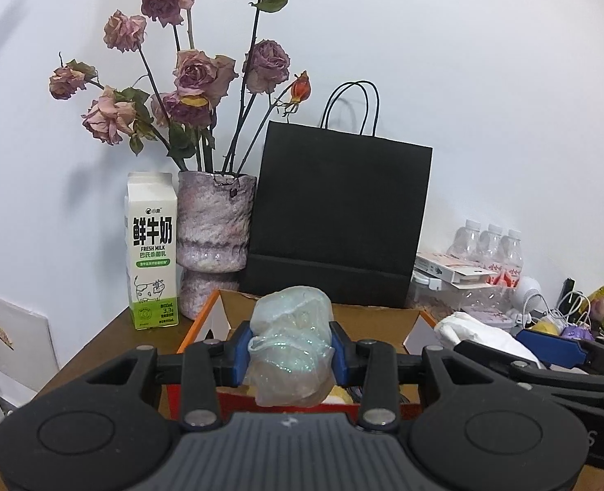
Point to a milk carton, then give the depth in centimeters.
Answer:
(152, 262), 39.5 centimeters

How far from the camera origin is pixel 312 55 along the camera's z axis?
1.591ft

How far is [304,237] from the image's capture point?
0.45m

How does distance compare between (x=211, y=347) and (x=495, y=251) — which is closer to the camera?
(x=211, y=347)

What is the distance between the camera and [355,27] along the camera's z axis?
47.2 centimetres

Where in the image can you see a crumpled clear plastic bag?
(289, 344)

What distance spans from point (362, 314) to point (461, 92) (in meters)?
0.48

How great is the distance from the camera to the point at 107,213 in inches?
21.01

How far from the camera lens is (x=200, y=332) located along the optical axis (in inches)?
12.77

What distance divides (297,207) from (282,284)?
116 mm

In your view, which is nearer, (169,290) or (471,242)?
(169,290)

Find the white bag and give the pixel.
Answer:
(485, 336)

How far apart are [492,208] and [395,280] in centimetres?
31.1

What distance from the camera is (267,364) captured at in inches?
4.32

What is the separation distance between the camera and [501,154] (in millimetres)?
529

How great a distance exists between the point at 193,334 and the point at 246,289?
0.16m

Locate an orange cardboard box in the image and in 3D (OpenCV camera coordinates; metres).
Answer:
(200,329), at (-0.116, 0.095, 0.326)

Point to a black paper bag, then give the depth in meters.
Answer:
(337, 214), 0.440 meters

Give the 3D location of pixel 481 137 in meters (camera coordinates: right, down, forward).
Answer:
(0.371, -0.224, 0.522)

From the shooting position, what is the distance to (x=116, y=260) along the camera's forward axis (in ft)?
1.82

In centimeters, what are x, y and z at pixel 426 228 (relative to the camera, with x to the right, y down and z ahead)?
(24.2, -3.5, 56.0)
